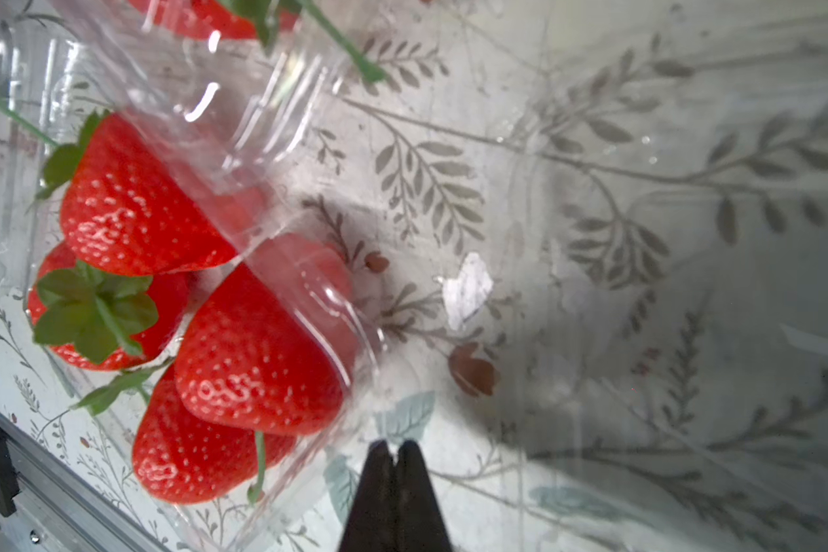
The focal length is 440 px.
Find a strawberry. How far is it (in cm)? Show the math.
Pixel: (194, 458)
Edges: (144, 416), (232, 488)
Span in the image = sqrt((232 - 144)^2 + (488 - 416)^2) = 114 px
Real span ≈ 3.0 cm
Distance from the camera = focal length * real span / span in the image = 440 * 3.0 / 114 = 11.6 cm
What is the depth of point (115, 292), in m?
0.122
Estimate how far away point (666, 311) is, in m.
0.080
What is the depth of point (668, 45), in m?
0.070
